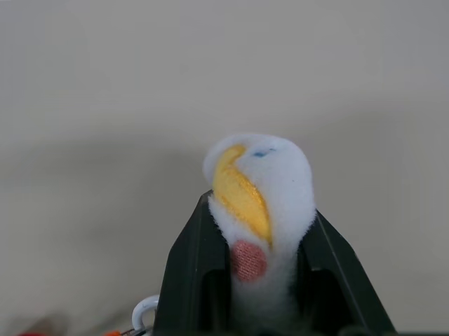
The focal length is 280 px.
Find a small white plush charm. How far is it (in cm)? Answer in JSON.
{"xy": [257, 174], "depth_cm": 6.8}
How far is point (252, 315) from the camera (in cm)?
6.3
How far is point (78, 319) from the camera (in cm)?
12.6
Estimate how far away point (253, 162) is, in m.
0.070
